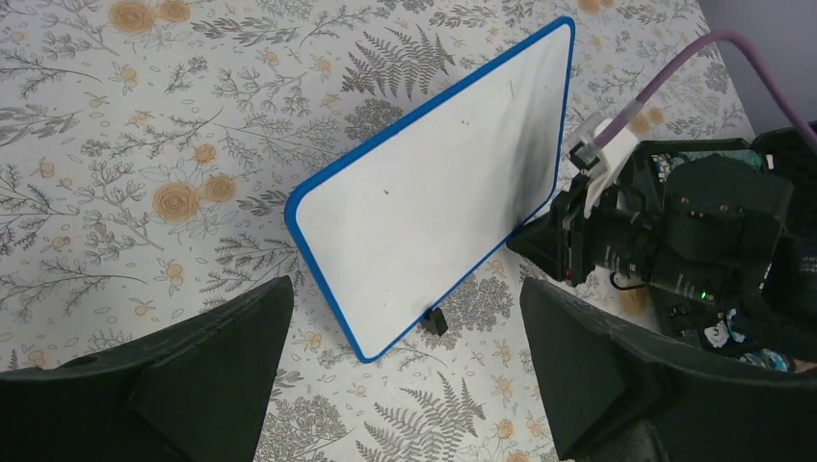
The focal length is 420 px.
**Checking alignment with the floral cloth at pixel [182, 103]: does the arm go left or right?
A) left
B) right**
A

**Project the fingertip-to-whiteboard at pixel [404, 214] vector onto the approach axis: how long is it?
A) 13.3 centimeters
B) 27.1 centimeters
C) 6.6 centimeters**
A

**How far away along the pointing direction is the floral cloth from the gripper fingertips?
A) 44.9 centimeters
B) 28.5 centimeters
C) 18.1 centimeters**
B

